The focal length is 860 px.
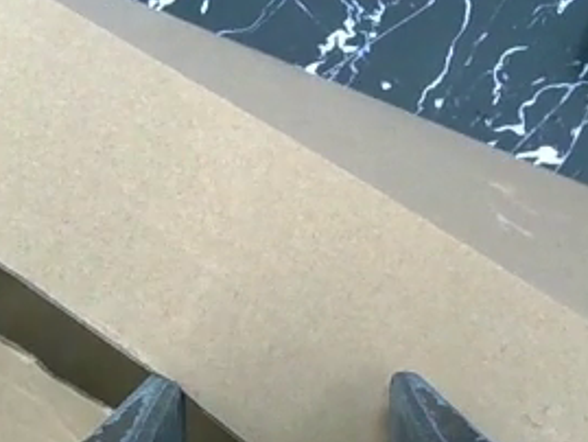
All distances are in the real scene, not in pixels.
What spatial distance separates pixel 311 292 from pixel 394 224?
0.022m

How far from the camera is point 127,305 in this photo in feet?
0.502

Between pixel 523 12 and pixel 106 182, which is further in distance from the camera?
pixel 523 12

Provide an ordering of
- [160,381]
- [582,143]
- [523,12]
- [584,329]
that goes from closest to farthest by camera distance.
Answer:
[160,381] < [584,329] < [582,143] < [523,12]

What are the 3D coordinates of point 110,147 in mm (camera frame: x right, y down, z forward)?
(-36, -14, 167)

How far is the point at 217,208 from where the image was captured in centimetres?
16.4

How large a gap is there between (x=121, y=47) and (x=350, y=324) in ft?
0.247

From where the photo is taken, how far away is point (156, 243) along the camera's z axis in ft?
0.522

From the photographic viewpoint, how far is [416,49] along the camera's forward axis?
430 mm

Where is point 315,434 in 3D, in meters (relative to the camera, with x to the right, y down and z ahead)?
(0.004, 0.037, 0.146)

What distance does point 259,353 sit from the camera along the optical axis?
0.497ft

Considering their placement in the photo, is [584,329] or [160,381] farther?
[584,329]

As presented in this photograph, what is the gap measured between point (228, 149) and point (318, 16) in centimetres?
28.5

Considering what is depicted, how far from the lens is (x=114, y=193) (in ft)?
0.534

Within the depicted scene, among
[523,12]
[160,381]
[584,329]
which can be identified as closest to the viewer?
[160,381]

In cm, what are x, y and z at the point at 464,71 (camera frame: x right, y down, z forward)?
(8.3, -7.2, 42.3)

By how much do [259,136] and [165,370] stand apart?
0.169ft

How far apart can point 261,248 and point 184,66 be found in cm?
5.1

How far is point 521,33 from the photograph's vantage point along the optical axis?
0.436 meters

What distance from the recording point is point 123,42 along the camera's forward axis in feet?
0.590

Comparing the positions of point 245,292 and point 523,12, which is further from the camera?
point 523,12

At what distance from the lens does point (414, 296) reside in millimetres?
159

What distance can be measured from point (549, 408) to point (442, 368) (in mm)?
20
